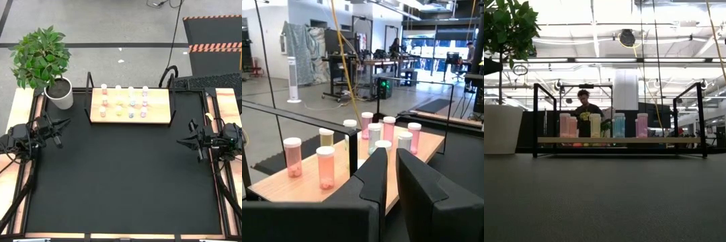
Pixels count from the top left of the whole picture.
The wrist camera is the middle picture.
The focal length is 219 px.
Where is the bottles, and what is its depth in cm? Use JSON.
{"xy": [325, 166], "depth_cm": 32.0}
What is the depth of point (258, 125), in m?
3.115
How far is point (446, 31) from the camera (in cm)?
462.2
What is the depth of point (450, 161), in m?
0.519
